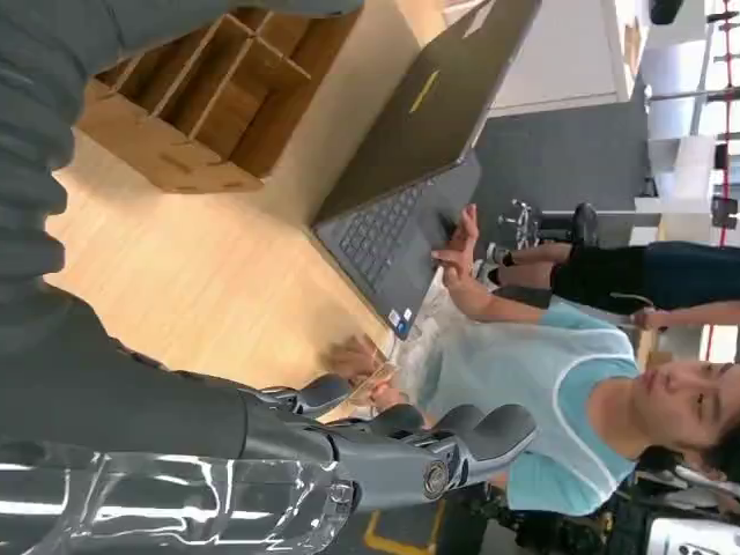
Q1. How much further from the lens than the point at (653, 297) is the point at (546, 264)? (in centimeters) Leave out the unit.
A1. 38.5

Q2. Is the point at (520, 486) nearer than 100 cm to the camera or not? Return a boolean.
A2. True

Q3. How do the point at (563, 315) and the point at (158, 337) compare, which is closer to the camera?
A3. point at (158, 337)

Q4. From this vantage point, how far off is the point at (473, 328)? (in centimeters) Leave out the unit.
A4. 104.4

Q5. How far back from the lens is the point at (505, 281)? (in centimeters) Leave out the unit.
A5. 241.9

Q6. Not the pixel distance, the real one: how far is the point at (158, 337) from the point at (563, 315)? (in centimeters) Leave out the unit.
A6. 77.8

